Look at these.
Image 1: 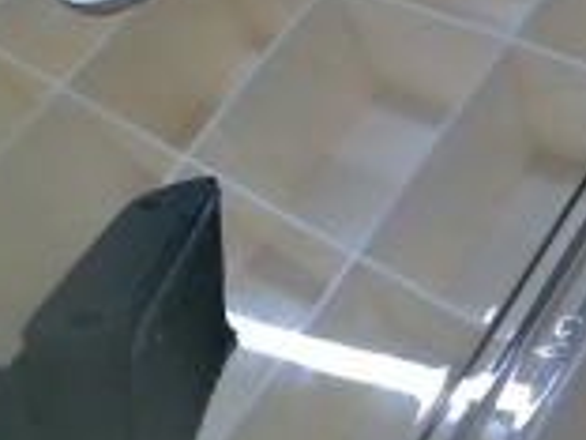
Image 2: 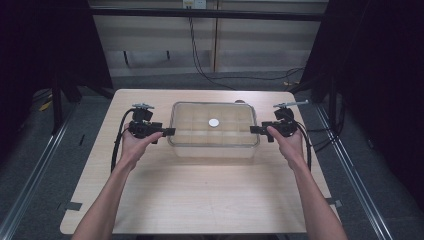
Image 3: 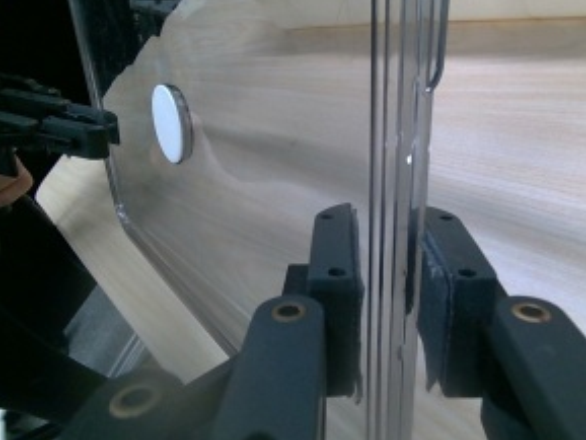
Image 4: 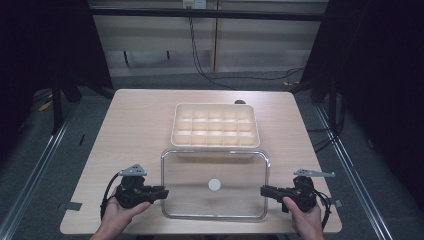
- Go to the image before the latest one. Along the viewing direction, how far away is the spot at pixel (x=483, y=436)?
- 5.3 inches.
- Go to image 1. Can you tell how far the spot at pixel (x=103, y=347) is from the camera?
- 2.8 inches.
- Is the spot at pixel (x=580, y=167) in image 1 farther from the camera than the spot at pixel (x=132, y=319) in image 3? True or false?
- False.
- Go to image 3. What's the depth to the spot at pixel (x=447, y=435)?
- 5.7 inches.
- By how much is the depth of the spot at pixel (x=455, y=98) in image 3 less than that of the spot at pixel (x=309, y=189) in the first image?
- 1.3 inches.
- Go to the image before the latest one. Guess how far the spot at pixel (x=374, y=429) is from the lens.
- 3.7 inches.
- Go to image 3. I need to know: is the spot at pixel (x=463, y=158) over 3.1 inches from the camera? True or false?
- True.
